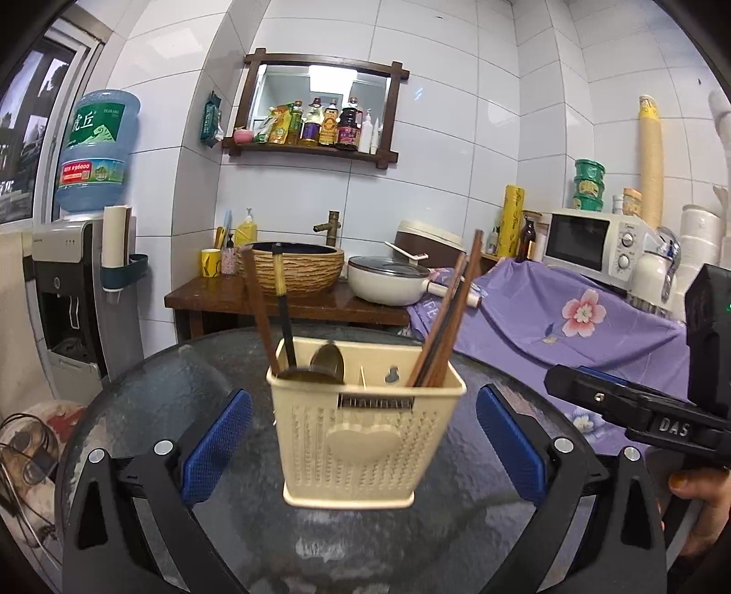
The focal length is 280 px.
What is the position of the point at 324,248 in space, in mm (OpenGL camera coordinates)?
(-164, 234, -1097)

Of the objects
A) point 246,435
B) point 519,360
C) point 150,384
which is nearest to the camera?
point 246,435

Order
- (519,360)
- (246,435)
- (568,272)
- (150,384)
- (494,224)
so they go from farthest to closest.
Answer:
(494,224) → (568,272) → (519,360) → (150,384) → (246,435)

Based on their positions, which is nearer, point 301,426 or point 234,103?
point 301,426

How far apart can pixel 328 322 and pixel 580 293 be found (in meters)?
0.82

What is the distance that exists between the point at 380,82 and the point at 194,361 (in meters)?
1.36

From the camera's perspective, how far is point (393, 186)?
3.910ft

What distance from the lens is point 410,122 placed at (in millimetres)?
1103

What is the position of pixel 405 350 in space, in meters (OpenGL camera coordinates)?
(0.037, -0.039, -0.251)

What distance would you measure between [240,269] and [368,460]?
0.81 meters

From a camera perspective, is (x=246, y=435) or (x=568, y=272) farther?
(x=568, y=272)

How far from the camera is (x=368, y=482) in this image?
21.8cm

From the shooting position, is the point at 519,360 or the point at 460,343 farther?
the point at 460,343

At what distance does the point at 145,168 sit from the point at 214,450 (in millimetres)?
1017

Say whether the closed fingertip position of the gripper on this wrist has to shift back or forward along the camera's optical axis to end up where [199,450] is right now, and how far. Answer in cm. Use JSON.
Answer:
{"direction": "back", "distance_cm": 6.1}

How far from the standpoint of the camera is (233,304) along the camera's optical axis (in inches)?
30.66

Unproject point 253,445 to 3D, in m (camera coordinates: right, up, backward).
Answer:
(-0.135, -0.167, -0.292)

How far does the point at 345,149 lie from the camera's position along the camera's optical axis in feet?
3.35

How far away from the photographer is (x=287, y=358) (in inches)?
9.13

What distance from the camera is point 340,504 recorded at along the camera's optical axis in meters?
0.23

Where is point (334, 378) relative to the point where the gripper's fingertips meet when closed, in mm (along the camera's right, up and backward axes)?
(-19, -10, -42)

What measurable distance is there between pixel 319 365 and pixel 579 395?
0.20 metres

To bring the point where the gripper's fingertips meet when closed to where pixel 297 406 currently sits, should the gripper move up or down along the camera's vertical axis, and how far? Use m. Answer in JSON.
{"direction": "down", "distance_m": 0.033}

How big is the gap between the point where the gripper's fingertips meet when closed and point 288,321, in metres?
0.12

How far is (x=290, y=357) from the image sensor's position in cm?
23.3

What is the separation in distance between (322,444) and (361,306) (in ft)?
2.30

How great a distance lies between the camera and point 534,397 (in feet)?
1.51
